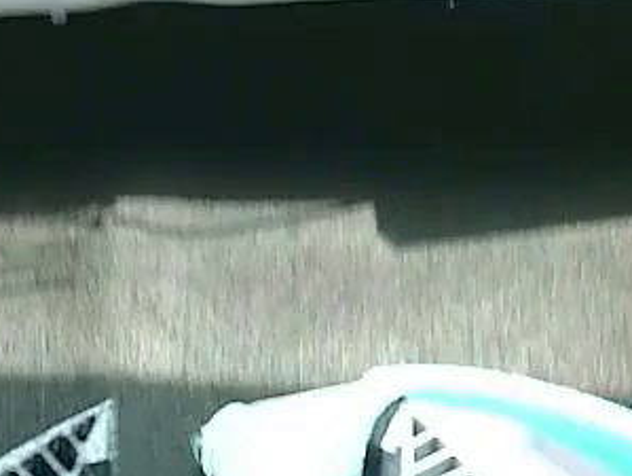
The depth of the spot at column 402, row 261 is 381 millimetres.
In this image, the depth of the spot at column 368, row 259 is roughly 382 millimetres.
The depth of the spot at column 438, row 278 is 378 millimetres.
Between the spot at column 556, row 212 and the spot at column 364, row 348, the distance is 91 millimetres.
